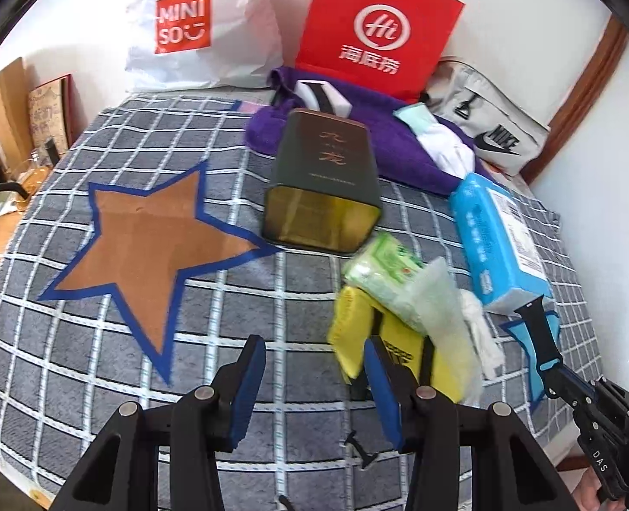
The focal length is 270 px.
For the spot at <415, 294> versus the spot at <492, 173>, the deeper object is the spot at <492, 173>.
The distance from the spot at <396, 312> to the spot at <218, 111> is 12.4 in.
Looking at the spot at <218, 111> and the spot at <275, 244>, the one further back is the spot at <218, 111>.
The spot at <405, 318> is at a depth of 6.8 in.
